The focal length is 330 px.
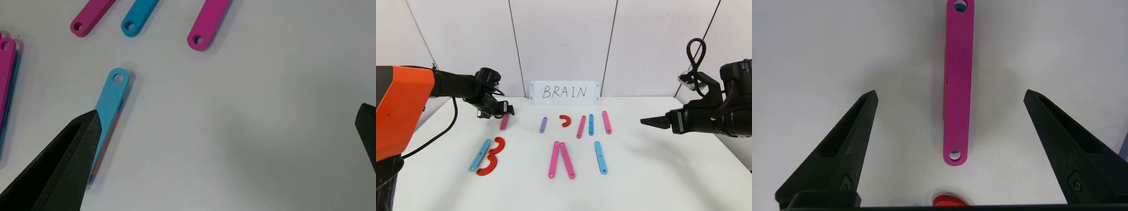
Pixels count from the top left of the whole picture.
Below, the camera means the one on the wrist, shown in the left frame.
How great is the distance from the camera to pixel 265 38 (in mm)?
303

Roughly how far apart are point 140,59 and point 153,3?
0.180 feet

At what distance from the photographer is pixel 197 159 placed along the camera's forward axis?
28.5cm

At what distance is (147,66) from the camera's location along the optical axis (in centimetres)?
31.8

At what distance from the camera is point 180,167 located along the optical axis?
0.286m

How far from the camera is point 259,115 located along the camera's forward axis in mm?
286

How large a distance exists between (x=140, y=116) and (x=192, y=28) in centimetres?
9.2

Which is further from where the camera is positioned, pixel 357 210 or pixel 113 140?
pixel 113 140

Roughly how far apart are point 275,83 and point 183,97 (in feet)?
0.269

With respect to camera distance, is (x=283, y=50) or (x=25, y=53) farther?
(x=25, y=53)

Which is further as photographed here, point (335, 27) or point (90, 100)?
point (90, 100)

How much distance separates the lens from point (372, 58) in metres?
0.281

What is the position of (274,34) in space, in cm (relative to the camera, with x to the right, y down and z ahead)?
(7.9, -6.3, 30.3)

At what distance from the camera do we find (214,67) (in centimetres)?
30.5

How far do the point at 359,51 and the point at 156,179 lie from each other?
0.682 ft

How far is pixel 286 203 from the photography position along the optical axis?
262mm

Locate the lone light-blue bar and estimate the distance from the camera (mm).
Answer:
(112, 96), 303 mm

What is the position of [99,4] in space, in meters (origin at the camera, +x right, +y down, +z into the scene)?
(-0.086, -0.097, 0.335)
